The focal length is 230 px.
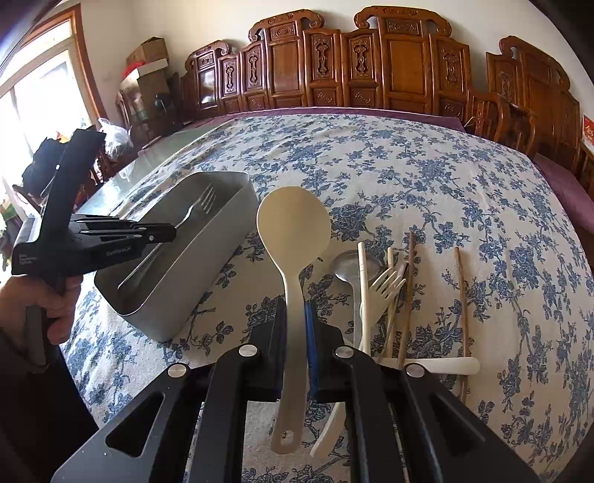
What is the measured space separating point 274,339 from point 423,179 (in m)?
0.315

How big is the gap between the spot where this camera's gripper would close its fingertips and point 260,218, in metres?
0.068

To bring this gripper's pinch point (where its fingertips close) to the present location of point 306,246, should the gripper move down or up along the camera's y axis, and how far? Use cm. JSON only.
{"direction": "up", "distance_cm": 4.0}

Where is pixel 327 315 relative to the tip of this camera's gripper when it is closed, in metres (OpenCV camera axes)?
(0.024, 0.016, 0.051)

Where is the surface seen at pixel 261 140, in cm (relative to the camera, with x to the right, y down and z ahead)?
(-8.0, -25.9, 48.9)

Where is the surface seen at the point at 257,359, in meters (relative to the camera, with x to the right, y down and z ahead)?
(-0.014, 0.039, 0.074)

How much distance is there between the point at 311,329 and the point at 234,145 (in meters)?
0.524

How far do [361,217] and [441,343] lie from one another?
0.529 feet

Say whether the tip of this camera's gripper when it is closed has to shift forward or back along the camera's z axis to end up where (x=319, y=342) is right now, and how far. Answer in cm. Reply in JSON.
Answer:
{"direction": "back", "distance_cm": 4.4}

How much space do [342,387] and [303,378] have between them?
31mm

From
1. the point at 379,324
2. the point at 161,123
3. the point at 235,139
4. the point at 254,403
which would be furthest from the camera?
the point at 161,123

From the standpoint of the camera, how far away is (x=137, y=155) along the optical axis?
1.363 metres

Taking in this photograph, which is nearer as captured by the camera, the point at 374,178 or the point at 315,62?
the point at 374,178

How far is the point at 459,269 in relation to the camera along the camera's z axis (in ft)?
0.587

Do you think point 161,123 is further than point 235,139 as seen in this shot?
Yes

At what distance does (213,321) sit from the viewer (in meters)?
0.191

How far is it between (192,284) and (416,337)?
0.649ft

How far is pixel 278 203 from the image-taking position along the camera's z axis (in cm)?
15.8

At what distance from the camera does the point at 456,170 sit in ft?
0.983

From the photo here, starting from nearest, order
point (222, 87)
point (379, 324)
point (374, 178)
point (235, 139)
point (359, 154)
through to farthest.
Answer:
point (379, 324) < point (374, 178) < point (359, 154) < point (235, 139) < point (222, 87)

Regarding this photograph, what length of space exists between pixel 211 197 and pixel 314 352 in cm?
28.8

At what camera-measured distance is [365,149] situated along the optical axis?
0.376 metres

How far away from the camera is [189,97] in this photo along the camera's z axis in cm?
148.4

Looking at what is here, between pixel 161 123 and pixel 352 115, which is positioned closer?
pixel 352 115

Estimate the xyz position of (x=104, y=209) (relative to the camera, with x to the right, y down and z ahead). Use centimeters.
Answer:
(-51.7, -11.2, 45.2)

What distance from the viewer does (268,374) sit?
0.228ft

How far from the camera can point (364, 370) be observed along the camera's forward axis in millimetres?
67
